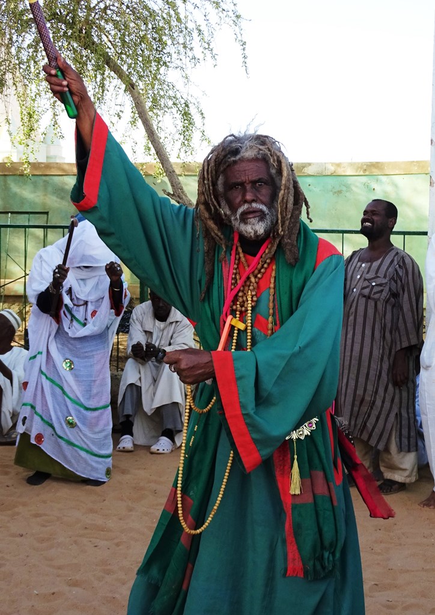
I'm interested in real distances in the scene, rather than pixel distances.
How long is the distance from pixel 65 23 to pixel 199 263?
25.1ft

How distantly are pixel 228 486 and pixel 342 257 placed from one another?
1021 mm

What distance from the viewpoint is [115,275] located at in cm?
658

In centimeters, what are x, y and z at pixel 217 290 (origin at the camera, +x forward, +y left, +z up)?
(314, 0, 7)

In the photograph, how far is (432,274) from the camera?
6.11m

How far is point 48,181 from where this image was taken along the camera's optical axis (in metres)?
14.2

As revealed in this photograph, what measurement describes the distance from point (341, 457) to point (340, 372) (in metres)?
3.59

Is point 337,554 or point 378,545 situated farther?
point 378,545

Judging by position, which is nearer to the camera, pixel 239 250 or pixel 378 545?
pixel 239 250

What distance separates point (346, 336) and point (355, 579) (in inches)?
153

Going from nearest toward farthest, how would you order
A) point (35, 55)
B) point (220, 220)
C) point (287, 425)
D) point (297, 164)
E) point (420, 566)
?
1. point (287, 425)
2. point (220, 220)
3. point (420, 566)
4. point (35, 55)
5. point (297, 164)

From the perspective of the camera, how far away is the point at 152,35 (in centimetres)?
992

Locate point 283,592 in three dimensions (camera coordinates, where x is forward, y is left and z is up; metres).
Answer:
(2.82, -0.24, -1.05)

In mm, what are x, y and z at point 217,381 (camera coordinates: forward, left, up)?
(2689, -1, -262)

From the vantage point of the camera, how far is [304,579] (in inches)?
112

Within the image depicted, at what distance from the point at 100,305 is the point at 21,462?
1.58 m

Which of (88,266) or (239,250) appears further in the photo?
(88,266)

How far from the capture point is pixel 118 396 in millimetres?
8664

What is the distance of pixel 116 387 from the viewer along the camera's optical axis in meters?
8.95

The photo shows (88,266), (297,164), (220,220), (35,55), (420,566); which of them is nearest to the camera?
(220,220)

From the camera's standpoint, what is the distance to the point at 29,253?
13.6 meters

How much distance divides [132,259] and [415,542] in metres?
3.54

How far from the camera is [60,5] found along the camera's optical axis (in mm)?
9734
